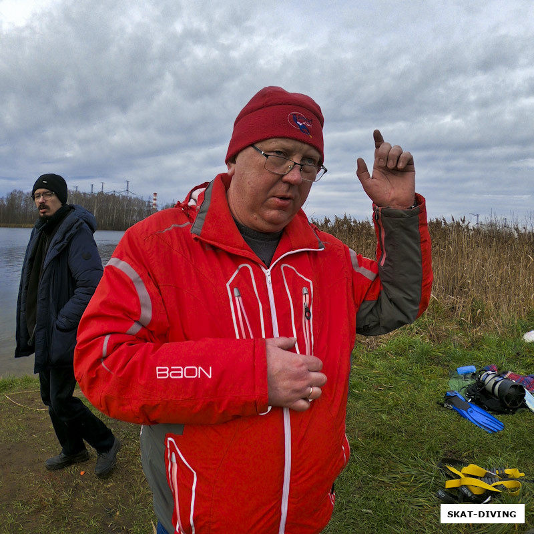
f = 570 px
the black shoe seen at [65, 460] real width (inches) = 4
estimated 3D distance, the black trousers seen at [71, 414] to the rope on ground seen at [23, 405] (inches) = 51
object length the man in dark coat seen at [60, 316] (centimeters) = 173
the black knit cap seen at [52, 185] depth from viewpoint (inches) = 139
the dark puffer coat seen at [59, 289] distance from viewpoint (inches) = 133
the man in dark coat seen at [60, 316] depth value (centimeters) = 329
